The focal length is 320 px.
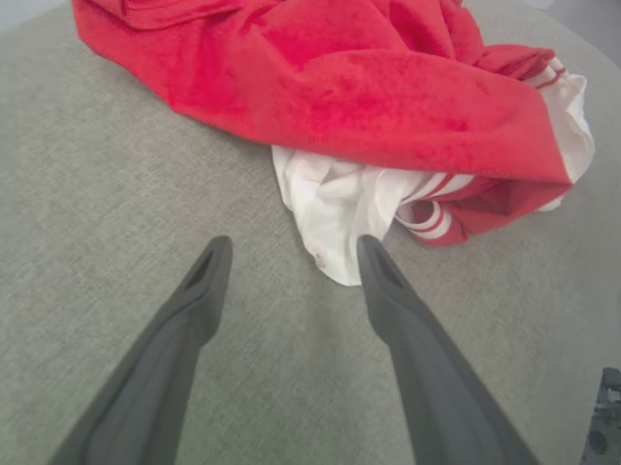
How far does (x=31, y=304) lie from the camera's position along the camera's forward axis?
0.453ft

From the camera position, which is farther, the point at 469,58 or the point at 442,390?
the point at 469,58

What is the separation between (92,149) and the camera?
17.6 cm

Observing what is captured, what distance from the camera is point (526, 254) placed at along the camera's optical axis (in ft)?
0.667

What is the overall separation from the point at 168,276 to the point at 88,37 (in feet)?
0.485

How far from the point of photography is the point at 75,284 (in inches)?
5.68

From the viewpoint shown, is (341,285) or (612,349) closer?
(341,285)

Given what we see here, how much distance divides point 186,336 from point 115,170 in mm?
143

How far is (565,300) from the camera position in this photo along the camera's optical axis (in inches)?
7.89

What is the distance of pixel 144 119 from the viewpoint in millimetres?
189

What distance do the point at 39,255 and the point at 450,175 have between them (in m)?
0.197

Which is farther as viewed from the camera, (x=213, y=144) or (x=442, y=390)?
(x=213, y=144)

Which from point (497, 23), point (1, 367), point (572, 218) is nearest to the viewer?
point (1, 367)

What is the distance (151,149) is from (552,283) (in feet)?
0.862

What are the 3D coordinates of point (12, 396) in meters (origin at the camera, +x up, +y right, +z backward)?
(-0.068, -0.123, -0.123)

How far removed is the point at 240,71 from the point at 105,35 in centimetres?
8.5

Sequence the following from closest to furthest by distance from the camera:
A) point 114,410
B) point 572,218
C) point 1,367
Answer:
point 114,410
point 1,367
point 572,218

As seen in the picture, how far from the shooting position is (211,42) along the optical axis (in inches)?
7.45

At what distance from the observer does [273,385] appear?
0.142 metres

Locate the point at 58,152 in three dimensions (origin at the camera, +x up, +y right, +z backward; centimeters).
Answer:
(4.6, -14.4, -17.3)

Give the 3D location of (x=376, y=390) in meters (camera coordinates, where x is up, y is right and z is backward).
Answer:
(-0.075, 0.031, -0.151)

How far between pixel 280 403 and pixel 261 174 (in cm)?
11.8

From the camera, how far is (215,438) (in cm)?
13.0
